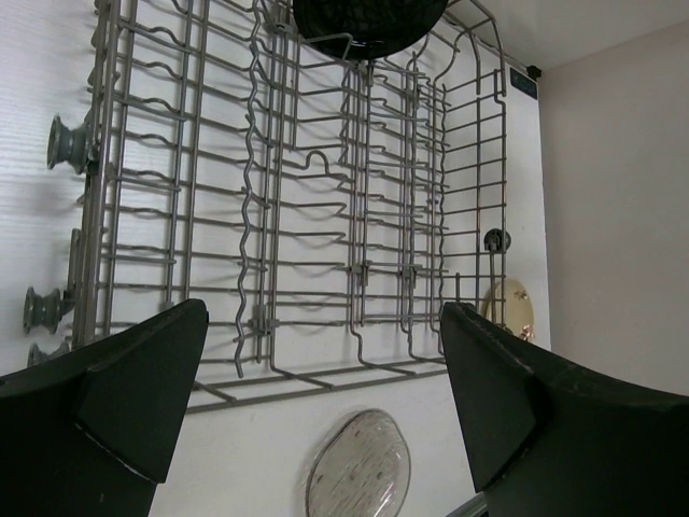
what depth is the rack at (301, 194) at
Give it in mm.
It's 431 mm away.
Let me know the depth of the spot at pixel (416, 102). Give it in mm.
Maybe 545 mm.
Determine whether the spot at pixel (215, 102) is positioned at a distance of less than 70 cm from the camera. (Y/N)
Y
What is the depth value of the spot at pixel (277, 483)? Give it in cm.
Depth: 40.0 cm.
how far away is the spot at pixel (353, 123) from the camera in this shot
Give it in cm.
Around 47.8 cm.
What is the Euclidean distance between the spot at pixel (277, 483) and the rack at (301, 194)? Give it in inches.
11.1 in or so.
